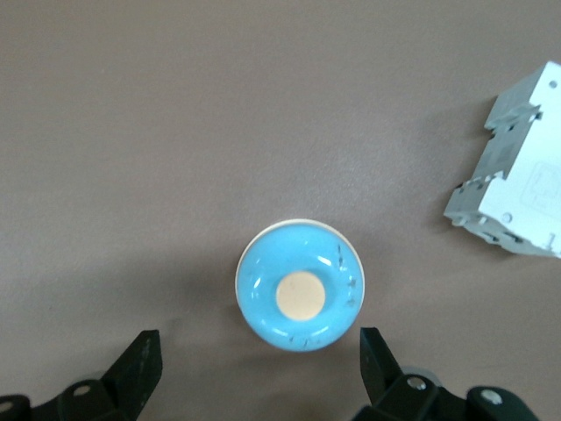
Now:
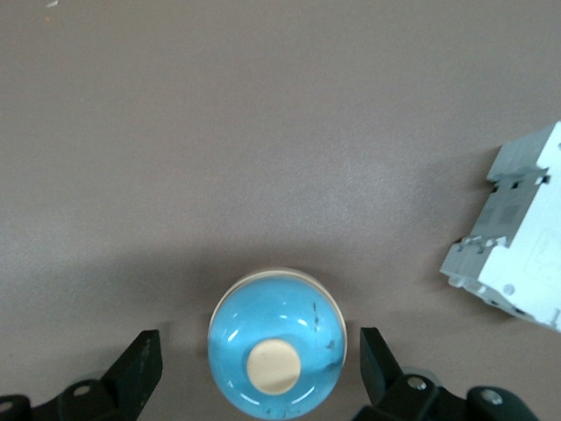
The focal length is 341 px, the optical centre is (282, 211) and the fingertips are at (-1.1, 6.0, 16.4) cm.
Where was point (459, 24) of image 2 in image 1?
out of view
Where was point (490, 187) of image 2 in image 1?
[488, 134]
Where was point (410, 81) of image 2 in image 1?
[408, 39]
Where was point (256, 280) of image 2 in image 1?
[274, 229]
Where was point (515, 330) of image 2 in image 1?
[516, 266]
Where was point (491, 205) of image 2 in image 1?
[489, 150]
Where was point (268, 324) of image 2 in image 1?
[294, 260]
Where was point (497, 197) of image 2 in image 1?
[494, 142]
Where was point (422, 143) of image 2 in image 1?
[421, 97]
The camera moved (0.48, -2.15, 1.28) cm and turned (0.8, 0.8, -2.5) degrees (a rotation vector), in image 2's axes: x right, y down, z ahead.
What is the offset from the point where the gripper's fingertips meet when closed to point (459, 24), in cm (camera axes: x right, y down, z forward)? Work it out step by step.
Match in image 1: out of view, so can't triangulate
Depth by eye ~ 17.3 cm
Right of the camera ~ 9.1 cm
Down from the camera ~ -9.6 cm
Offset = (right, down, depth) - fingertips = (9.1, -9.6, 17.3) - (-1.1, 6.0, 16.4) = (10.2, -15.6, 0.9) cm
Between the fingers? no
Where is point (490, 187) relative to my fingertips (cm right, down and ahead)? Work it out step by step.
Match in image 1: (488, 134)
Lens distortion: small
With the camera's turn undone = (488, 134) rotated by (-0.8, -0.8, 2.5) degrees = (484, 148)
Parallax in y = 148 - 187 = -39 px
Pixels from centre = 148 - 211 = -63 px
Depth = (focal length * move down - pixels from centre * move ahead) / parallax = (341 * (-2.15) - (-63) * 1.28) / (-39) = (-733.15 - (-80.64)) / (-39) = -652.51 / (-39) = 16.7 cm
Right of the camera = (x - centre x) * depth / focal length = (490 - 282) * 16.7 / 341 = 10.2 cm
Down from the camera = (y - centre y) * depth / focal length = (187 - 211) * 16.7 / 341 = -1.2 cm
Offset = (right, down, depth) - fingertips = (10.2, -1.2, 16.7) - (-1.1, 6.0, 16.4) = (11.3, -7.2, 0.3) cm
Between the fingers? no
